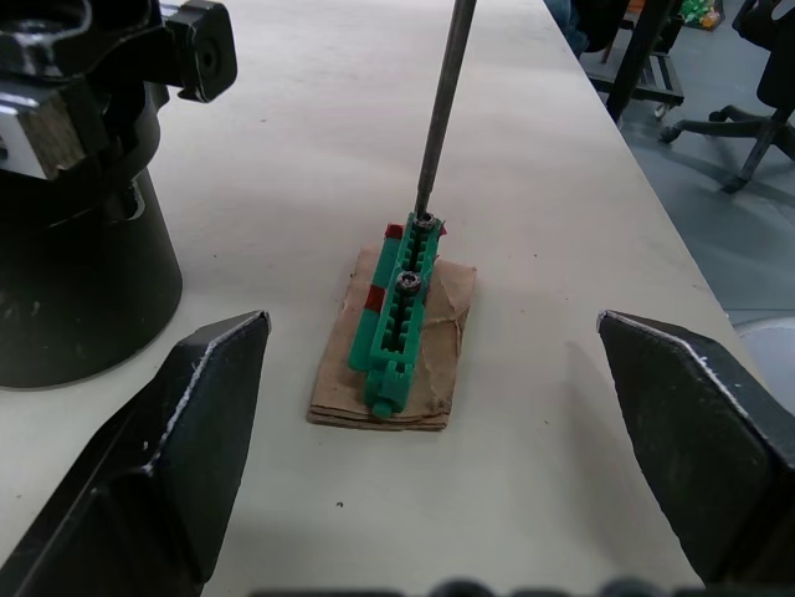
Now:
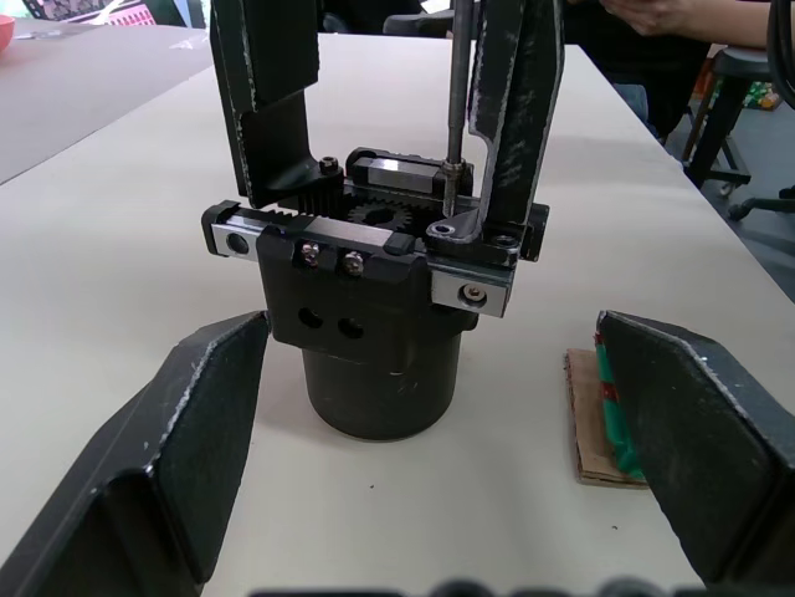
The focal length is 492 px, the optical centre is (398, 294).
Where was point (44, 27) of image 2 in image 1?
out of view
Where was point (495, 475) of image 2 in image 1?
hidden
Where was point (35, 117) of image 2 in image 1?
out of view
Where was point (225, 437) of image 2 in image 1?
on the gripper
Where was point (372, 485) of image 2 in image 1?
out of view
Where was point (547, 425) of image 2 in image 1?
[295, 345]
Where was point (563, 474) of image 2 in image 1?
[292, 411]
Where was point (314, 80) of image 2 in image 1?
out of view
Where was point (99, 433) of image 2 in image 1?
on the gripper
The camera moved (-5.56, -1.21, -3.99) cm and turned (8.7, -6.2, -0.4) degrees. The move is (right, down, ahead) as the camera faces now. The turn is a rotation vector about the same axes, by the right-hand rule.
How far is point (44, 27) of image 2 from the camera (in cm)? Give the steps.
Match in image 1: out of view, so can't triangulate
Depth by eye ≈ 63.7 cm
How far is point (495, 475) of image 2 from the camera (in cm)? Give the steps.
Match in image 1: hidden, so can't triangulate
Depth by eye ≈ 13.3 cm
